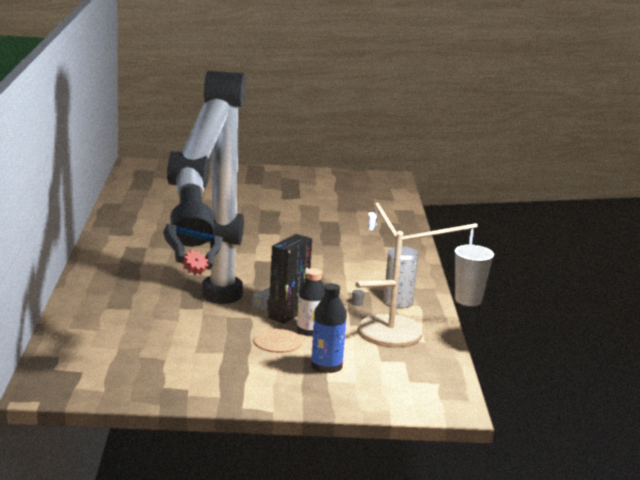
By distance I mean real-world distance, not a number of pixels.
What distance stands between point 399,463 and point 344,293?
1.023 meters

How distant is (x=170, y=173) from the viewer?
2.206 meters

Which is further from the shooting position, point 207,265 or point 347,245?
point 347,245

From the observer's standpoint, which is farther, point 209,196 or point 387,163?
point 387,163

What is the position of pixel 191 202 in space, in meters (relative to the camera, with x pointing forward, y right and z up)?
(2.109, -0.242, 0.071)

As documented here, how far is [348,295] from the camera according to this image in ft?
8.128

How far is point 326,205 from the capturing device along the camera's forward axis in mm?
3014

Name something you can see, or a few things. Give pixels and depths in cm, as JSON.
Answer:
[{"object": "cup", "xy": [472, 274], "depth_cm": 216.8}, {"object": "box", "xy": [288, 276], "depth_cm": 228.8}]

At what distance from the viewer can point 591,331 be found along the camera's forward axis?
13.987 feet

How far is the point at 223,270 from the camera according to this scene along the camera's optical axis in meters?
2.384

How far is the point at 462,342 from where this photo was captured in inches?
90.36

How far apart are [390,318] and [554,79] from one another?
11.180 ft

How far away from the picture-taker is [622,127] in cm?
562.5

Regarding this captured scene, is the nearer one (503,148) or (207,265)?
(207,265)

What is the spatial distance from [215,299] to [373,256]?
47.6 centimetres

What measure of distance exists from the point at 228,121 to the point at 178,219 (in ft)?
0.837

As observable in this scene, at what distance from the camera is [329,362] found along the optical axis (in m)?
2.128

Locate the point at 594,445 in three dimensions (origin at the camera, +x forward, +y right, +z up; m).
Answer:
(3.495, 0.856, -0.641)
